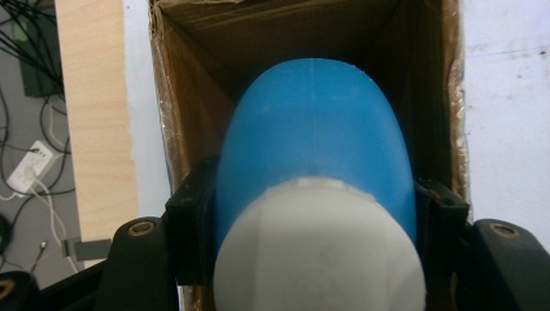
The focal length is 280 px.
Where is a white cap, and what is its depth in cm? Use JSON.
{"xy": [318, 254], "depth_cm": 5.2}
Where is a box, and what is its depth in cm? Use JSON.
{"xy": [221, 40], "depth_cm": 12.8}
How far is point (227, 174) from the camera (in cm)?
7.6
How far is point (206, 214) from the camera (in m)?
0.073
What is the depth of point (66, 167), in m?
1.054
